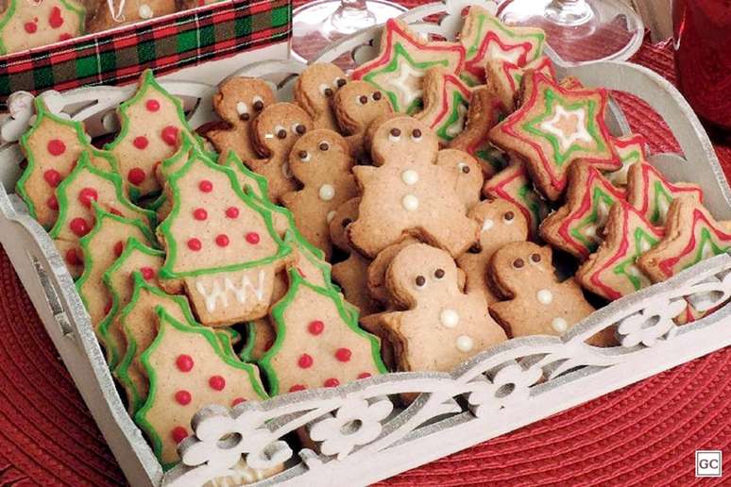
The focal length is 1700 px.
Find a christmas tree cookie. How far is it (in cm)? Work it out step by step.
Location: (219, 243)
Edges: (191, 155), (244, 319)
Apparent size = sqrt((244 - 191)^2 + (319 - 155)^2) = 172 px
Actual size ≈ 6.8 cm
Depth = focal length * actual size / apparent size = 1700 * 6.8 / 172 = 67.2 cm
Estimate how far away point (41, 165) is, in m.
0.710
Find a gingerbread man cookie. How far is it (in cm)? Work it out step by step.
Location: (408, 193)
Edges: (387, 120), (451, 254)
Apparent size = sqrt((451 - 387)^2 + (254 - 120)^2) = 148 px
Actual size ≈ 6.1 cm
Depth = focal length * actual size / apparent size = 1700 * 6.1 / 148 = 70.1 cm
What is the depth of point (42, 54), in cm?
74.7
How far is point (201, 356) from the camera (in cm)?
64.6
